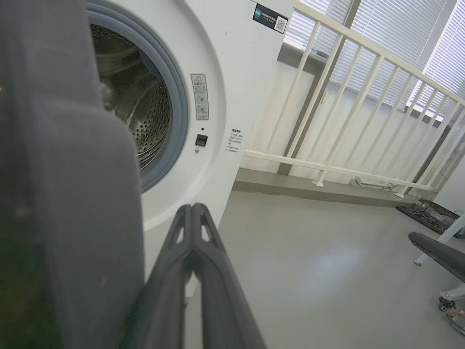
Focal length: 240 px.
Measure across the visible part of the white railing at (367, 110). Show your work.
Actual size: about 66.5 cm
Endpoints: (342, 174), (391, 52)
Size in the image = sqrt((391 - 342)^2 + (174 - 52)^2) = 131 px
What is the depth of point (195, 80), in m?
0.38
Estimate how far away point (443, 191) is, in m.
1.51
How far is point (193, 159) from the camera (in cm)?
44.0
